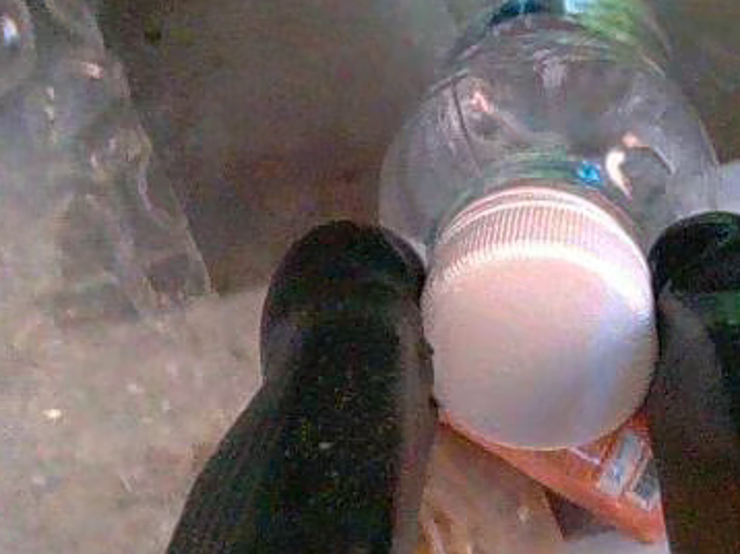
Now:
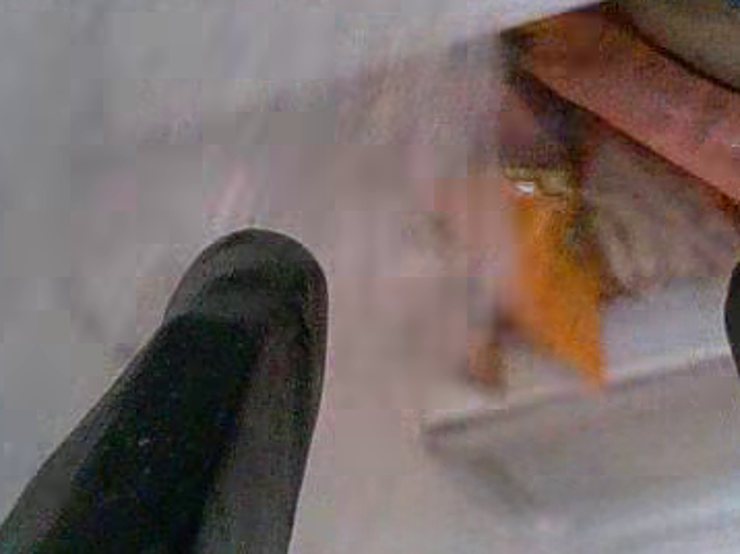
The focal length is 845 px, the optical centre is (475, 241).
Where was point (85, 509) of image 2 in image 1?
on the gripper
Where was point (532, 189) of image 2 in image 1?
hidden
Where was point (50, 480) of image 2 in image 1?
on the gripper
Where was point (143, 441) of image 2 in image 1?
on the gripper
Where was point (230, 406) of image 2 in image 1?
on the gripper
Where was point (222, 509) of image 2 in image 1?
on the gripper
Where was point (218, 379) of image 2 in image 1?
on the gripper
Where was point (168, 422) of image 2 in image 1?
on the gripper
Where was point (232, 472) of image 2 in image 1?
on the gripper
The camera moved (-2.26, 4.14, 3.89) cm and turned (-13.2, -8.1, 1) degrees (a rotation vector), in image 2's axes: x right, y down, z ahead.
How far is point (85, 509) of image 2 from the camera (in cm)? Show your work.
In image 1: it moves with the camera, so can't triangulate
Depth ~ 5.9 cm
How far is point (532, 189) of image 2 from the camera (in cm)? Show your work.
In image 1: hidden, so can't triangulate
Depth ~ 35.5 cm
